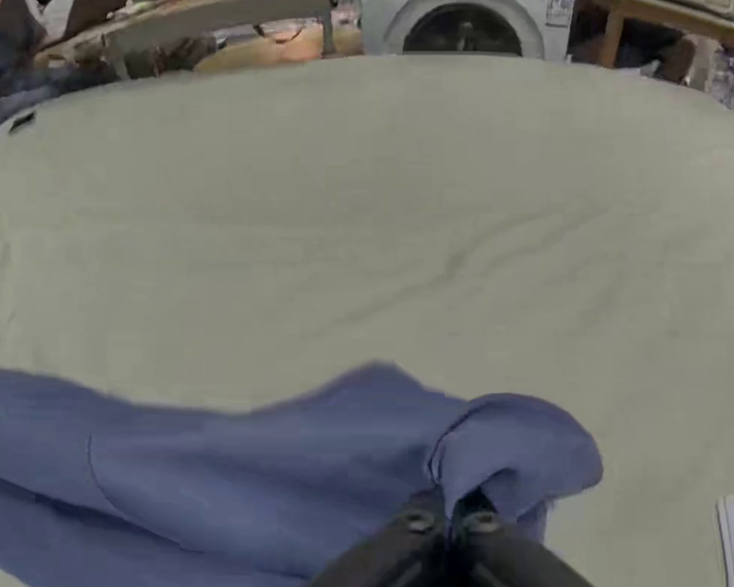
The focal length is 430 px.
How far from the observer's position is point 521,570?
2.62 inches

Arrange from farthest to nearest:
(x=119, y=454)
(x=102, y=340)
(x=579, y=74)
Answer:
(x=579, y=74)
(x=102, y=340)
(x=119, y=454)

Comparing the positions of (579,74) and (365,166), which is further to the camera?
(579,74)

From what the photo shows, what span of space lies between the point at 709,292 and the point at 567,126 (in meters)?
0.33

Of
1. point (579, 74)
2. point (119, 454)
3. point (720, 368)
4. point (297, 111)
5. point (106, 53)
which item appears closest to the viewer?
point (119, 454)

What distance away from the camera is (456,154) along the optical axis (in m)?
0.46

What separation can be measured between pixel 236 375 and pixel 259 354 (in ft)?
0.07

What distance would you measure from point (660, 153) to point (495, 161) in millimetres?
250

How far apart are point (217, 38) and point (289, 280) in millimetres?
1819

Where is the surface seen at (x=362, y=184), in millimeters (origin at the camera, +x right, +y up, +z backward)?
(-6, 110, -423)

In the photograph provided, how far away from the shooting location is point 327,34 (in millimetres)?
1159

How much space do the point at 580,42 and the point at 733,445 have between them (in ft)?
4.05

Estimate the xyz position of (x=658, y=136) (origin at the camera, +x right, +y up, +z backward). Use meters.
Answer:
(0.414, 0.238, -0.497)

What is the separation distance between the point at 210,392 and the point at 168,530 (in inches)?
3.90

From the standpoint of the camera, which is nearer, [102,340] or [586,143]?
[102,340]

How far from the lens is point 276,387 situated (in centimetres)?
26.6

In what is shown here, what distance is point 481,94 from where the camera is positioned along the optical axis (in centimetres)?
60.9

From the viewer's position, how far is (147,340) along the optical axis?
0.30 m

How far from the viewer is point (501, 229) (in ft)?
1.16

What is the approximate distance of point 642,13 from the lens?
81.5cm

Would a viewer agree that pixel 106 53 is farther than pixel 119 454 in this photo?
Yes

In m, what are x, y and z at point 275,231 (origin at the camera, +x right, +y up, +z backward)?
(-0.083, 0.055, -0.380)

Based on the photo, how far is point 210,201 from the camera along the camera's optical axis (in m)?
0.43
